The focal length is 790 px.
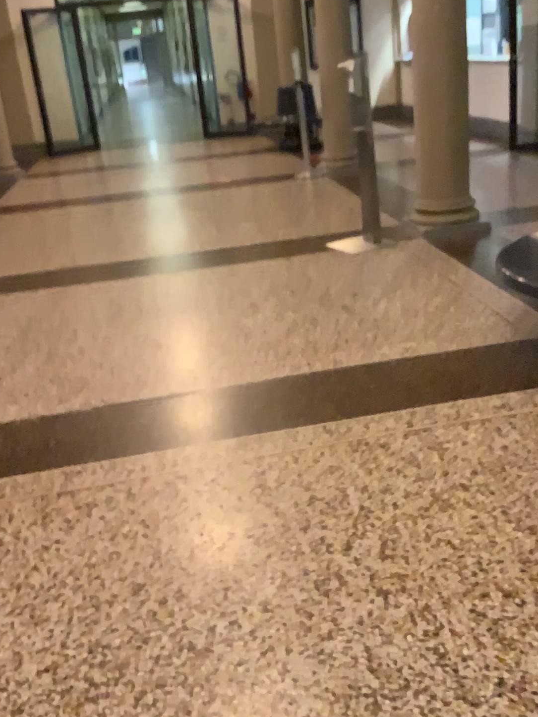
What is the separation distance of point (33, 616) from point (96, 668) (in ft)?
1.02

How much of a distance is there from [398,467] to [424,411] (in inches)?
17.3

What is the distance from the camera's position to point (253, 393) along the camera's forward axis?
138 inches

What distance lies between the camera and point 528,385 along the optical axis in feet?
10.8

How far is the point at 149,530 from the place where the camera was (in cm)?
261

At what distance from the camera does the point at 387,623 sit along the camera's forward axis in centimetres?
210

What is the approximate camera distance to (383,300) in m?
4.46

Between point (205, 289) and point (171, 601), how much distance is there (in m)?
2.94

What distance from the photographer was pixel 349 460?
2889mm

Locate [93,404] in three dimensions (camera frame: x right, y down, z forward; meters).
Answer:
(-0.78, 0.20, 3.57)

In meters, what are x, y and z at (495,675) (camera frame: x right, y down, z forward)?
(0.53, 0.75, 1.90)

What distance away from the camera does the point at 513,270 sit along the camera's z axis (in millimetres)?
3473

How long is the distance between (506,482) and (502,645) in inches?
29.7

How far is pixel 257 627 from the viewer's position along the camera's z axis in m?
2.14

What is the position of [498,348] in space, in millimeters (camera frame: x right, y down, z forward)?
(1061, -45, 3641)

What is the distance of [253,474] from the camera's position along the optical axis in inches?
113
